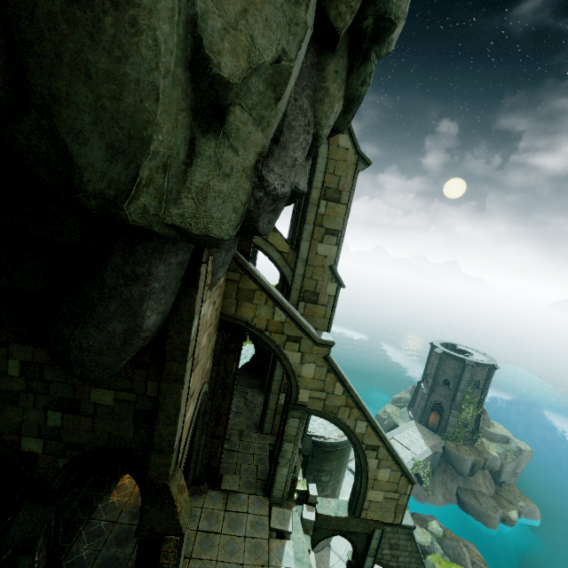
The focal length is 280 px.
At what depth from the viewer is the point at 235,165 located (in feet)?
16.7

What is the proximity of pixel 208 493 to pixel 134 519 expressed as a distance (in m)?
2.76

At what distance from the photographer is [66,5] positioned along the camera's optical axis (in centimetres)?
330

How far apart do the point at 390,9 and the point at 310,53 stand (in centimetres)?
208

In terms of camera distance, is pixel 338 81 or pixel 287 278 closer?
pixel 338 81

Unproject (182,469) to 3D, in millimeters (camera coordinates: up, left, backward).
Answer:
(-5330, 2927, -8180)

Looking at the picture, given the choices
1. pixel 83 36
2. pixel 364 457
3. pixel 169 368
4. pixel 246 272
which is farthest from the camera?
pixel 364 457

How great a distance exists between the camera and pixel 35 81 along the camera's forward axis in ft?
12.0

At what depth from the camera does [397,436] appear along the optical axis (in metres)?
31.9

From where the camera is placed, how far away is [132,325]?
230 inches

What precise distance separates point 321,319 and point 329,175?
743 cm

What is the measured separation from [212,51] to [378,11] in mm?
5077

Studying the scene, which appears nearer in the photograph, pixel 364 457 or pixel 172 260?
pixel 172 260

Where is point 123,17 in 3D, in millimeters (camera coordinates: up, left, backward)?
(3182, 1911, -3389)

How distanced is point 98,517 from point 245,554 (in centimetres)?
543

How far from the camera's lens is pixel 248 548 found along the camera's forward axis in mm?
10234

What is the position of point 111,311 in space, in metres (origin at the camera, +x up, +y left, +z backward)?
(-0.53, 3.41, -5.61)

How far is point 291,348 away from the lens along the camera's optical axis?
11148 millimetres

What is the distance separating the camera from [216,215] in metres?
5.15

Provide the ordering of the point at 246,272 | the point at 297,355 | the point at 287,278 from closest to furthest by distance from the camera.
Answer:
the point at 246,272 < the point at 297,355 < the point at 287,278

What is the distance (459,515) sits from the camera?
3019 centimetres

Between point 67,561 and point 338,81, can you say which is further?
point 67,561

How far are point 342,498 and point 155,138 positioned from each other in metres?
27.5
